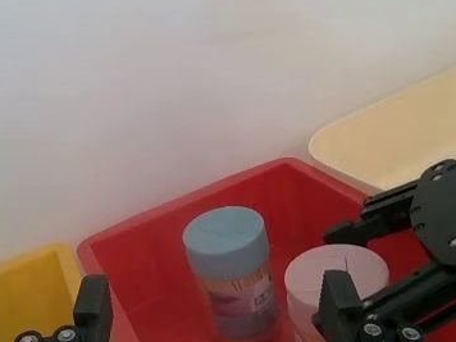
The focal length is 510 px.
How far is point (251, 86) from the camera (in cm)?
42.1
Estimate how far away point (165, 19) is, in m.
0.37
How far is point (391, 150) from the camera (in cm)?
45.8
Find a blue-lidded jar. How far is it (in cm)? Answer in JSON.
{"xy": [226, 238], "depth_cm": 29.9}
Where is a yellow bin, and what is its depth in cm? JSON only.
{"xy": [27, 292], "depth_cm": 35.9}
